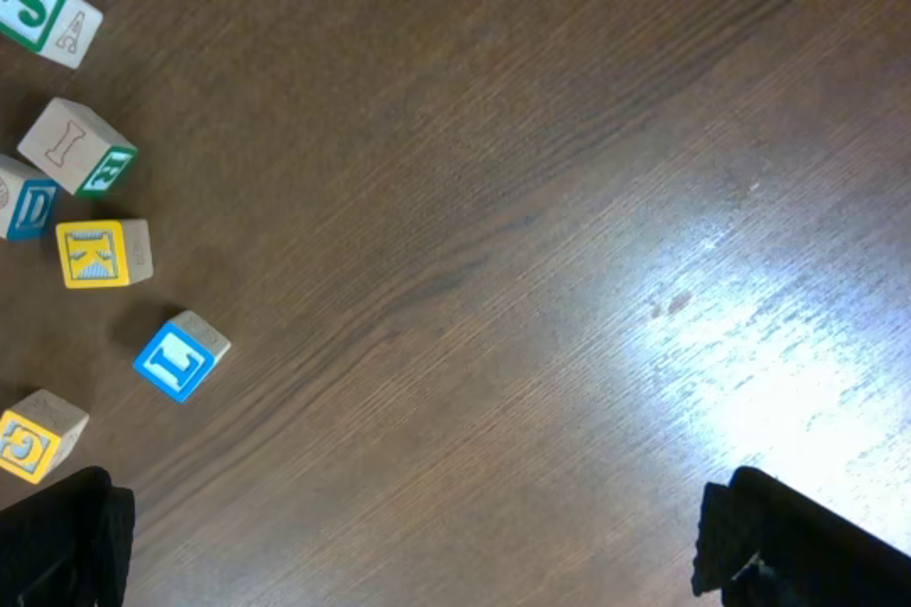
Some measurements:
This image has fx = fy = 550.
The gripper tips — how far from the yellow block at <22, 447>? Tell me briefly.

My estimate: 25.7 centimeters.

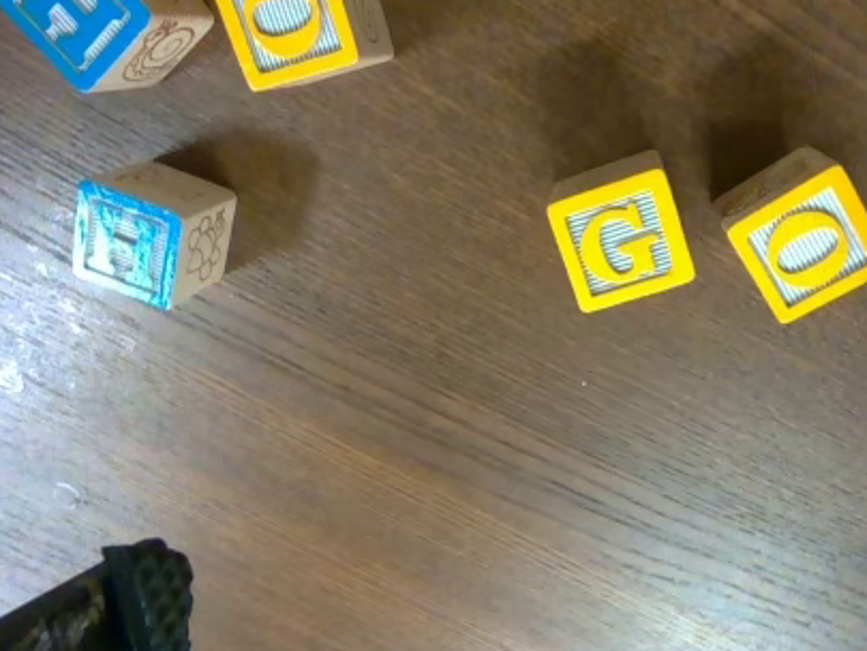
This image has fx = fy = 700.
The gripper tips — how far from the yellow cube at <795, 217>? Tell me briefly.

My estimate: 11.3 centimeters.

